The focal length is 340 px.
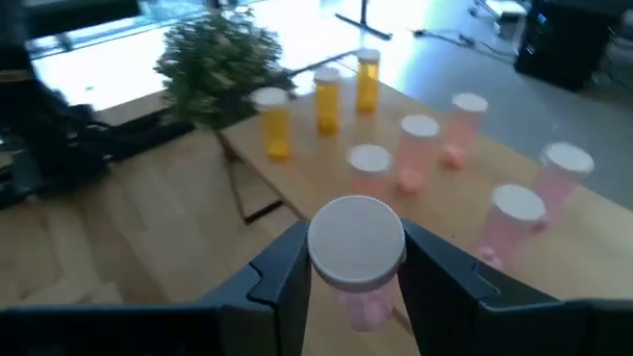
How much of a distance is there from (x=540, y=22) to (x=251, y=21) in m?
2.52

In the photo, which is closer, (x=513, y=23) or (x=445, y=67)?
(x=445, y=67)

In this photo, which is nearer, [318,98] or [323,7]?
[318,98]

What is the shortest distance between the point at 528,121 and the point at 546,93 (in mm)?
416

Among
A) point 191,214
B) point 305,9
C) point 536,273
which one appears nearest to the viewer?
point 536,273

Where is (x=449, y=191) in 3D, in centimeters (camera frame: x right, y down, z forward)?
(10.9, 1.1, 27.4)

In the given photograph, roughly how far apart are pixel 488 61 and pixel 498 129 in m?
0.90

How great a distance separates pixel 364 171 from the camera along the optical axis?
0.675 ft

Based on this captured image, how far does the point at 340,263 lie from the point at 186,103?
15.27 inches

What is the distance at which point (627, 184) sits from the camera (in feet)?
5.25

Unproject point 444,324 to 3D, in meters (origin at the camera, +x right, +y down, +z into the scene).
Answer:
(0.027, 0.031, 0.070)

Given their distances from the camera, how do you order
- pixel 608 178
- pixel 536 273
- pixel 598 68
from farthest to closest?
pixel 598 68, pixel 608 178, pixel 536 273

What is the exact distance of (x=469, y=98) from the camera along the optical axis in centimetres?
26.4

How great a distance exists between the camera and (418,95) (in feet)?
7.35

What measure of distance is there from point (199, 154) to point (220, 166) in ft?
0.17

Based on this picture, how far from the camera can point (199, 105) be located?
0.40 metres

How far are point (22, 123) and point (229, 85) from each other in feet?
0.96

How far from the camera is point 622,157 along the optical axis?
1.73m

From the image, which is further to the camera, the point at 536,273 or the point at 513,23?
the point at 513,23

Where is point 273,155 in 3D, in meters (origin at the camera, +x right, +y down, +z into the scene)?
(-0.039, -0.020, 0.306)

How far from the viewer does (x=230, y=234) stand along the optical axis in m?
0.44

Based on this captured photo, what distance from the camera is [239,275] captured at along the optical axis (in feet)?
0.23

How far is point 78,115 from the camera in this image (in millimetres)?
604
